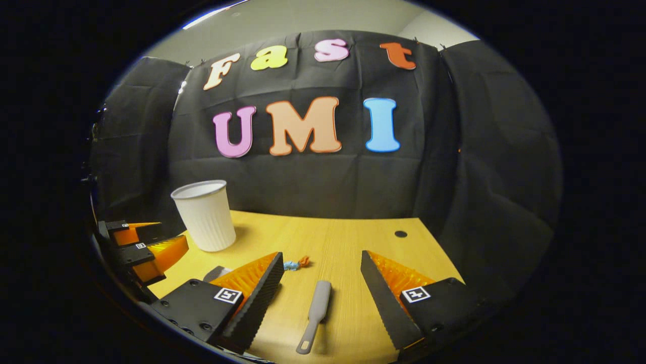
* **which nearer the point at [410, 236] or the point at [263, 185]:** The point at [410, 236]
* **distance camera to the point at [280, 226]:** 67.3 centimetres
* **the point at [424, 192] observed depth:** 67.0 centimetres
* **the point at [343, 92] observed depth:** 56.0 centimetres
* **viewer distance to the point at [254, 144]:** 69.2 centimetres
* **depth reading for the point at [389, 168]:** 64.9 centimetres
